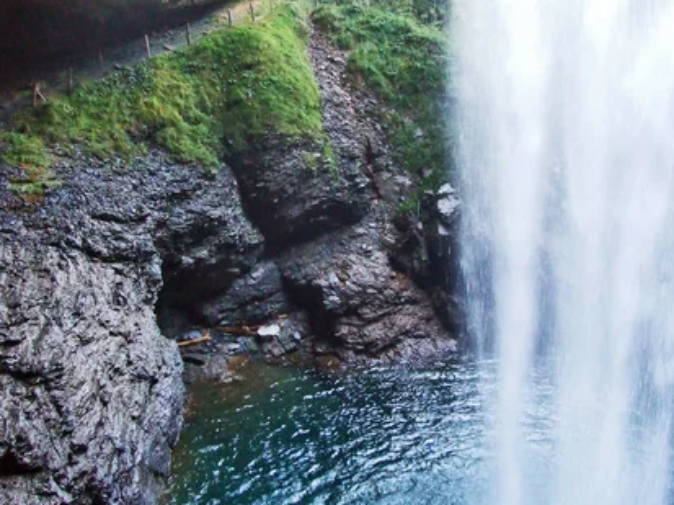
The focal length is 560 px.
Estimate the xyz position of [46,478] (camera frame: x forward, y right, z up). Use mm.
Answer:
(7941, -4152, -3218)

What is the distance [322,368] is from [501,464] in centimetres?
552

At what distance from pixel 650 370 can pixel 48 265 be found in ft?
48.2

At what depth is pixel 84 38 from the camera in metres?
15.6

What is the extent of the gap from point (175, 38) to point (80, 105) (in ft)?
13.5

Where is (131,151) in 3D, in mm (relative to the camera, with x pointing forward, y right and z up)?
(14126, -5167, 2537)

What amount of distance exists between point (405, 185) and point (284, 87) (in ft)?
15.5

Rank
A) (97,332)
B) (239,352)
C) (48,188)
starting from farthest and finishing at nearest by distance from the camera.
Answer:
(239,352)
(48,188)
(97,332)

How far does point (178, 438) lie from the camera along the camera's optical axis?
38.1ft

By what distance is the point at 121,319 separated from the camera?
444 inches

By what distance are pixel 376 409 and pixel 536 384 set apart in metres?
4.32

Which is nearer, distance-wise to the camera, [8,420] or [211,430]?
[8,420]

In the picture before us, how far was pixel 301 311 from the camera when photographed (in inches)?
645

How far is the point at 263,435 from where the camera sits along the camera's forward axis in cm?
1183

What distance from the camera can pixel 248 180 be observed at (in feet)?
51.7

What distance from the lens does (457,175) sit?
57.7 feet

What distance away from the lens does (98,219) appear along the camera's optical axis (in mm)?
12655

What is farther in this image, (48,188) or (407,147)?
(407,147)

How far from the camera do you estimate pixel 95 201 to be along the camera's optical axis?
1285cm

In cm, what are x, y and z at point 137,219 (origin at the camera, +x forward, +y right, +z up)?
(1328, -471, 77)

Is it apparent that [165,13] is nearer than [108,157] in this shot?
No

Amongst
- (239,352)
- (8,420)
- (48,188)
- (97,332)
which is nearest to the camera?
(8,420)

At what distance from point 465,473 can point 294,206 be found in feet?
28.0
